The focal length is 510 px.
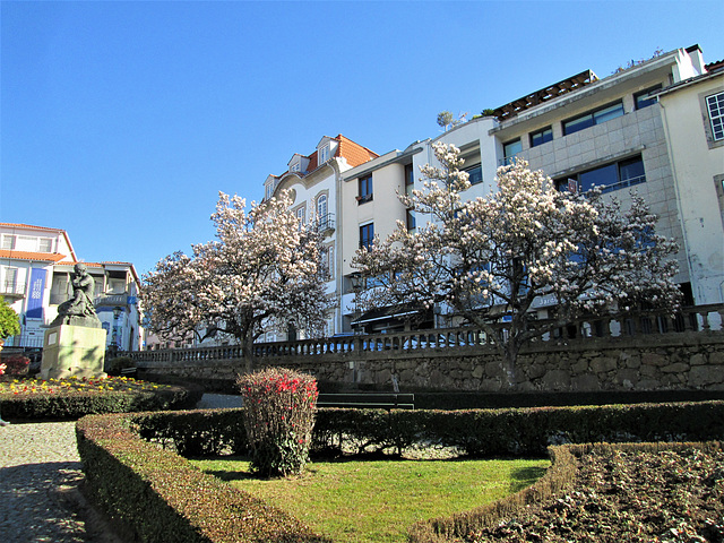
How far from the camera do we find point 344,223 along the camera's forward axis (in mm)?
33281

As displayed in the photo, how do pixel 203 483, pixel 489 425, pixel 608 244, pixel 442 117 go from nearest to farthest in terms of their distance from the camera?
1. pixel 203 483
2. pixel 489 425
3. pixel 608 244
4. pixel 442 117

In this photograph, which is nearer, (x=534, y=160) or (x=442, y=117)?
(x=534, y=160)

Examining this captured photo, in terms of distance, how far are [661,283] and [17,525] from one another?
51.4 feet

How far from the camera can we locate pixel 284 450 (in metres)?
8.04

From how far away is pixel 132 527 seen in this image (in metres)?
5.25

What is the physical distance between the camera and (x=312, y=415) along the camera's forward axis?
8.66 m

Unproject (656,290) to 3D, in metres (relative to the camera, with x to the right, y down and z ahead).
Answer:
(8.52, 0.54, 14.69)

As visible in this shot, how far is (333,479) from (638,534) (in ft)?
14.6

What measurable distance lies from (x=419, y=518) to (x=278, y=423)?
331cm

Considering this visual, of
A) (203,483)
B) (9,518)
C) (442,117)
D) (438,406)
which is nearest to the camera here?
(203,483)

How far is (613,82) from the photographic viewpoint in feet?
70.0

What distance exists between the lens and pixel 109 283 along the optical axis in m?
55.6

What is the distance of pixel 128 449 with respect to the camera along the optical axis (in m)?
6.72

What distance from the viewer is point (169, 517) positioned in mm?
4246

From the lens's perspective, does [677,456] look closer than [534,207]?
Yes

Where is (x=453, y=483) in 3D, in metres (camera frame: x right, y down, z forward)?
(1.24, 2.88, 6.89)

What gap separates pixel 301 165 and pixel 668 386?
31325 millimetres

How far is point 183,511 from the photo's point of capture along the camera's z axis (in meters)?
4.12

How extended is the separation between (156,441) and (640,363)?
1322 centimetres

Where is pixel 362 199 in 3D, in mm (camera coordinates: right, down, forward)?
(36, -4589, 32469)

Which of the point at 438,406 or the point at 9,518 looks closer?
the point at 9,518

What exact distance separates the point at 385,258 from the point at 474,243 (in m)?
3.28
